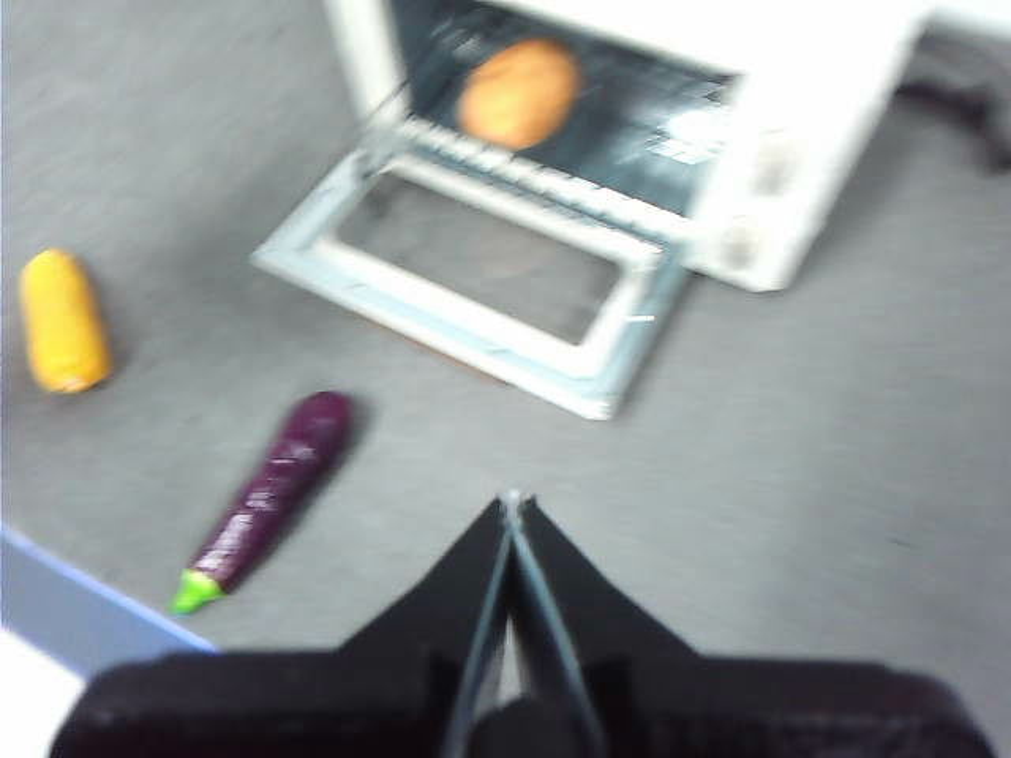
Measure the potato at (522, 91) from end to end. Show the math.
Physical size ≈ 7.6 cm
Edge pixels: (471, 71), (570, 111)
Apparent size = √((570 - 471)² + (111 - 71)²) = 107 px
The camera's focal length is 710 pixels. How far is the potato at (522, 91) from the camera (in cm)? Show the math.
Depth = focal length · physical size / apparent size = 710 · 7.6 / 107 = 50.4 cm
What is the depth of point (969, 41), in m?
0.69
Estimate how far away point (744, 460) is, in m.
0.51
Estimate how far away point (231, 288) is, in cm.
58.5
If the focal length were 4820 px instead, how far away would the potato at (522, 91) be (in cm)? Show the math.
Depth = focal length · physical size / apparent size = 4820 · 7.6 / 107 = 342.4 cm
